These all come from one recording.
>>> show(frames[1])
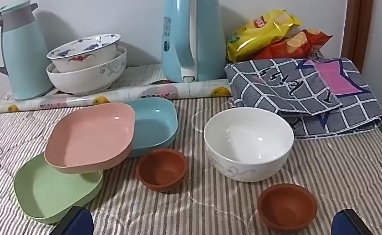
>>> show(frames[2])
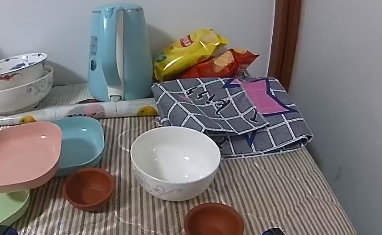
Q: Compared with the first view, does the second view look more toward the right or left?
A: right
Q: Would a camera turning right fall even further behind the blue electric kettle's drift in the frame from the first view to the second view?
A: yes
